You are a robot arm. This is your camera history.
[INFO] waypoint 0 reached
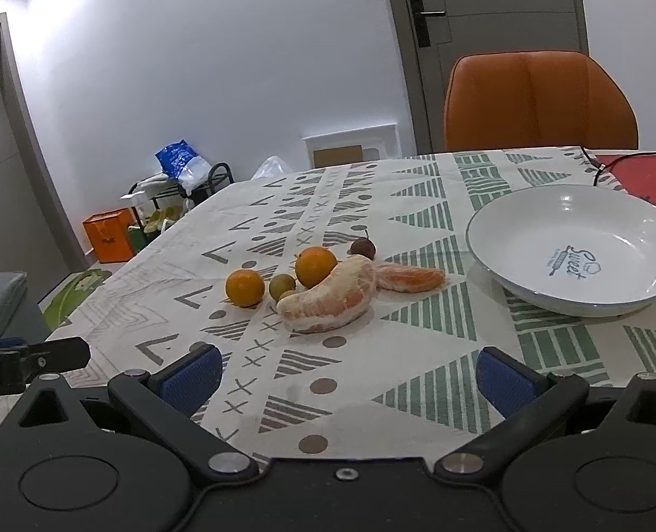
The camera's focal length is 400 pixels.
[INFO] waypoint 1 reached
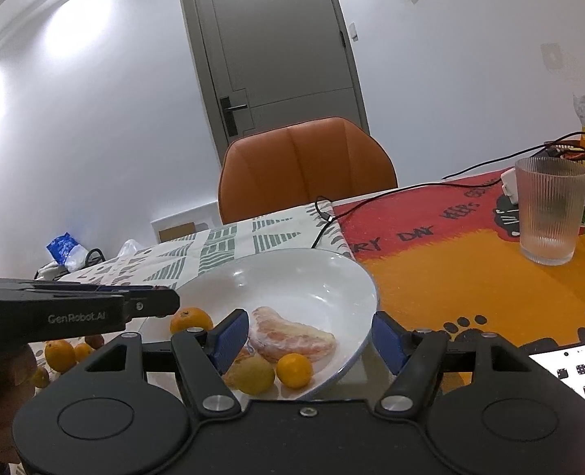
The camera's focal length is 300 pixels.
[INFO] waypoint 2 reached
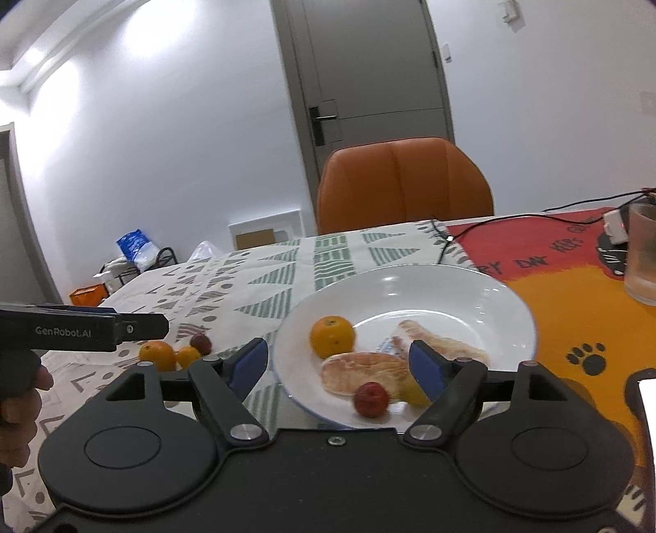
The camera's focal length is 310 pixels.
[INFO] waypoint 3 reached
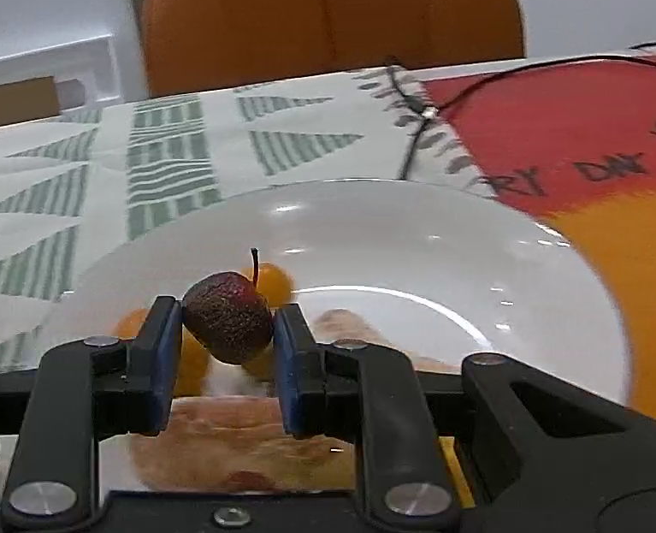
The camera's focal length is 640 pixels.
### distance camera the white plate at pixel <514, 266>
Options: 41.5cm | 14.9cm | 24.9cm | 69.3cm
24.9cm

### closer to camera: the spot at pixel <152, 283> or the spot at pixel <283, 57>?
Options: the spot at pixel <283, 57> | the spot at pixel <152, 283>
the spot at pixel <152, 283>

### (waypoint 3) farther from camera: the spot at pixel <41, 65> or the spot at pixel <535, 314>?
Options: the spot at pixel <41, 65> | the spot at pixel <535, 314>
the spot at pixel <41, 65>

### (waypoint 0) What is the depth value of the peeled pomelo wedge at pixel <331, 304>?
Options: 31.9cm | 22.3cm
31.9cm

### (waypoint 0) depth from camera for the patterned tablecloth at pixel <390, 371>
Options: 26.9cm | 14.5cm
26.9cm

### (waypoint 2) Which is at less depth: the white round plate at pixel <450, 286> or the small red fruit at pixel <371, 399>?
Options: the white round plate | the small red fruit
the small red fruit

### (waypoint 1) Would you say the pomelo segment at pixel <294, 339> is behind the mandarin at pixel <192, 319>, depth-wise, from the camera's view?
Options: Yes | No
No

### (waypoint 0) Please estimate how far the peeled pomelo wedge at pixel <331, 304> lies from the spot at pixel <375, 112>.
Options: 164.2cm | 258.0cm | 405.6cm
164.2cm

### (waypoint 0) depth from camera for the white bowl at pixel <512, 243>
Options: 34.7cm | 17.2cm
34.7cm

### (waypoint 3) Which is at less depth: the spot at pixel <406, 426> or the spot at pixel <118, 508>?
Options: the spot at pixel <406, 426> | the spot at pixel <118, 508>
the spot at pixel <118, 508>

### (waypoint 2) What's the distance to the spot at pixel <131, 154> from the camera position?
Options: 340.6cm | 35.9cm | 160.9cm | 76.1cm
160.9cm

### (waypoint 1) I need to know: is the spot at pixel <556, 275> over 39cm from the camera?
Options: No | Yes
No

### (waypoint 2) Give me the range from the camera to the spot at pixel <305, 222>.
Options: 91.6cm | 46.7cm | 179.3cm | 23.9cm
179.3cm

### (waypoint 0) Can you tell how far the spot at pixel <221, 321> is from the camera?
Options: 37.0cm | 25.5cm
37.0cm

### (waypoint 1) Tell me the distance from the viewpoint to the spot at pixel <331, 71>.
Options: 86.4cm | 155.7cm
155.7cm

